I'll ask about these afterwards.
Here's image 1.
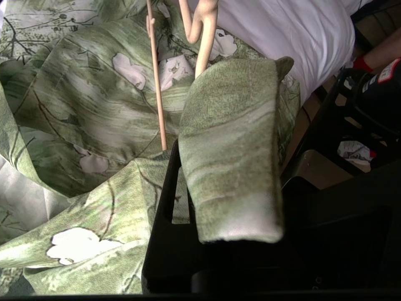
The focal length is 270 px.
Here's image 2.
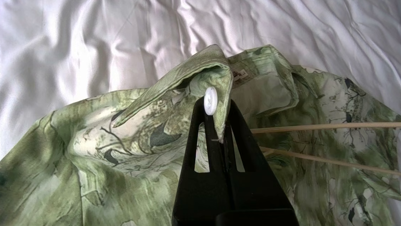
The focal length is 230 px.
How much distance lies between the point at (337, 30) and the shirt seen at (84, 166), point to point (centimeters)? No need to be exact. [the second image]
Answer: 50 cm
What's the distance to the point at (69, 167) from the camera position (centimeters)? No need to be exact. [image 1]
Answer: 20 cm
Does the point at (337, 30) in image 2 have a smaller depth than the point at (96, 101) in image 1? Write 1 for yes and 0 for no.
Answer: 0
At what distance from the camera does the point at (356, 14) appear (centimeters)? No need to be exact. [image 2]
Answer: 48 cm
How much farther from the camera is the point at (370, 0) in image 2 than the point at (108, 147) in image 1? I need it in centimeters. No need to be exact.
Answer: 27 cm
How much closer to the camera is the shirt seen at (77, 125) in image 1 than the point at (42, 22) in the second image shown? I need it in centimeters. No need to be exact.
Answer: 7 cm
